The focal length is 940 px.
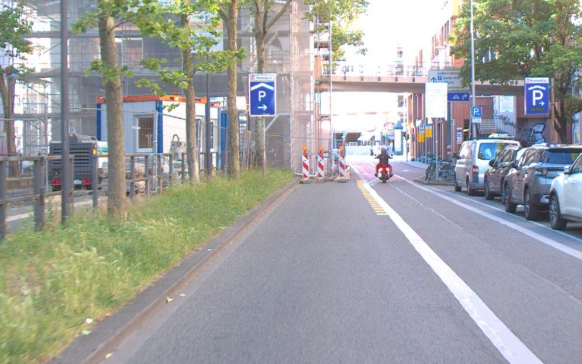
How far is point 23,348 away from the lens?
6449 millimetres

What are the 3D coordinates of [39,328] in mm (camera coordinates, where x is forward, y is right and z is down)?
(6708, -1740, 961)

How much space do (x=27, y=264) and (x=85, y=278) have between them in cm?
139

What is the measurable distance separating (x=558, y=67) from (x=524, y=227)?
22810 millimetres

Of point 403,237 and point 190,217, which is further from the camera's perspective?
point 403,237

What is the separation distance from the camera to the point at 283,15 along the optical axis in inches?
1742

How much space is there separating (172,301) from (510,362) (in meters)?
3.85

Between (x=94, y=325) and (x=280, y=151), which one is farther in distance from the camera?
(x=280, y=151)

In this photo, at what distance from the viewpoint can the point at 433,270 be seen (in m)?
12.2

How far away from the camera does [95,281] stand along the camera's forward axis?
8831mm

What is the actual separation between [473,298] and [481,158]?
73.6ft

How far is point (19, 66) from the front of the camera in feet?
163

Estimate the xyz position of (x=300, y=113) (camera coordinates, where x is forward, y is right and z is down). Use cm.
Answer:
(4908, 48, -342)

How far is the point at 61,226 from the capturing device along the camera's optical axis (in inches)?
503

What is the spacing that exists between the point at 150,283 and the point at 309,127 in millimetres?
39688

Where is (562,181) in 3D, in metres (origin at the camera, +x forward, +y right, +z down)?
(18.17, 5.30, -0.01)

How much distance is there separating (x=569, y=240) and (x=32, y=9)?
38.7 metres

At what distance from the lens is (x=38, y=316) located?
23.8 ft

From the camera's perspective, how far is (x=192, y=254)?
1292cm

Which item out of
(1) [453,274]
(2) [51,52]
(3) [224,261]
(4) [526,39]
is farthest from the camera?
(2) [51,52]

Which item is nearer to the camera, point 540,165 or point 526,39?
point 540,165

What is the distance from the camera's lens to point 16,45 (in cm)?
4349

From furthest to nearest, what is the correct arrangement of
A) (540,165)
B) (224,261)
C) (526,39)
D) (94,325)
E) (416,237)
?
1. (526,39)
2. (540,165)
3. (416,237)
4. (224,261)
5. (94,325)
